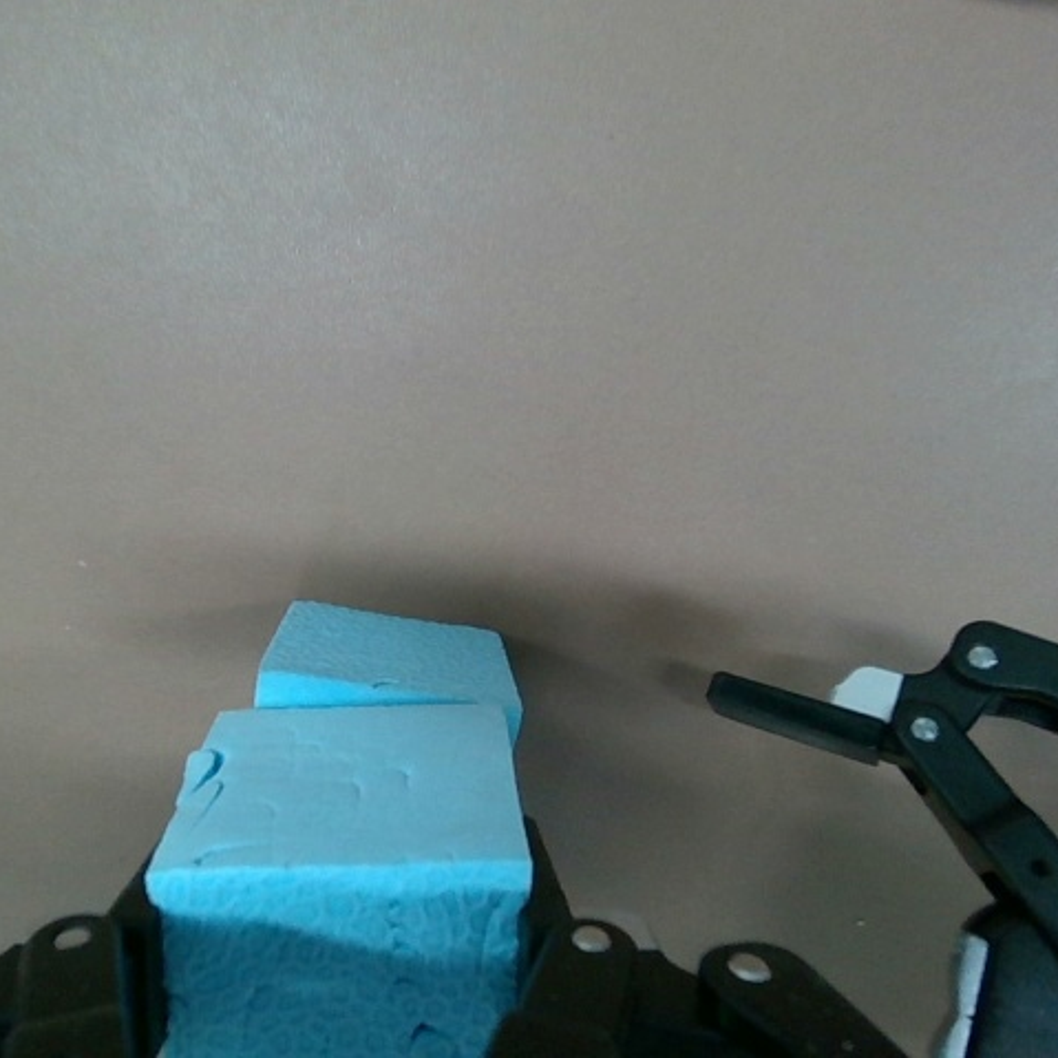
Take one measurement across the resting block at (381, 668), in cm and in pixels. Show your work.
Physical size ≈ 5.7 cm
Opposite edges: (268, 652), (515, 687)
Apparent size = √((515 - 268)² + (687 - 652)²) = 249 px
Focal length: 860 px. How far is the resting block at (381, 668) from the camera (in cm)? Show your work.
Distance = focal length × physical size / apparent size = 860 × 5.7 / 249 = 19.7 cm
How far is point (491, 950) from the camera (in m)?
0.12
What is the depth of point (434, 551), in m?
0.24
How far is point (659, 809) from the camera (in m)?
0.25
